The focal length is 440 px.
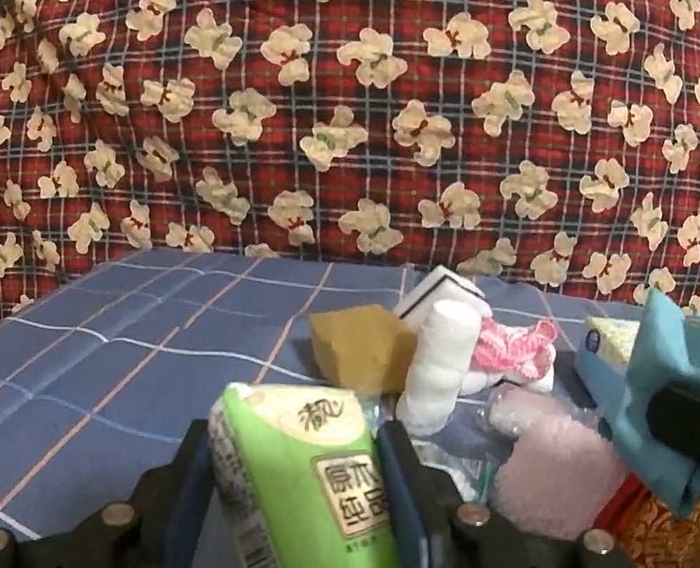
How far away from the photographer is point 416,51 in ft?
1.430

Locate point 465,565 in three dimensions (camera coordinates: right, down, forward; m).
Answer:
(0.023, 0.051, 0.066)

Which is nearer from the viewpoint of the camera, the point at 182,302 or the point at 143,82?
the point at 182,302

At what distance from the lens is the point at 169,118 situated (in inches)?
19.00

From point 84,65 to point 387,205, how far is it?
45.0 centimetres

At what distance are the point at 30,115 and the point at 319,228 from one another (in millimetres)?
512

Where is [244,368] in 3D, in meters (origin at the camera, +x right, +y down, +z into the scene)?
(-0.073, 0.059, 0.292)

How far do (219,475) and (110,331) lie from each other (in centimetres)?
28.3

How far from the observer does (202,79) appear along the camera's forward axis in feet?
1.522

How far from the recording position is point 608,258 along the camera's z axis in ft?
1.713

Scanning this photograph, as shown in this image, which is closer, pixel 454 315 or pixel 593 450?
pixel 593 450

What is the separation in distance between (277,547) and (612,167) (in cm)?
56.6

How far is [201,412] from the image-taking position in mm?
241

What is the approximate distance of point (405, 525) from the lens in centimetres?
8.2

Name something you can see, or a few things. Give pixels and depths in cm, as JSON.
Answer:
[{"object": "blue tablecloth", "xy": [25, 405], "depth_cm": 21.4}, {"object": "green tissue pack", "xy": [310, 511], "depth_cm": 8.6}]

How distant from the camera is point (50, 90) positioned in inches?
19.84

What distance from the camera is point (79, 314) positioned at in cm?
34.5

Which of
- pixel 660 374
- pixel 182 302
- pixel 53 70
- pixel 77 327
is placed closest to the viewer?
pixel 660 374
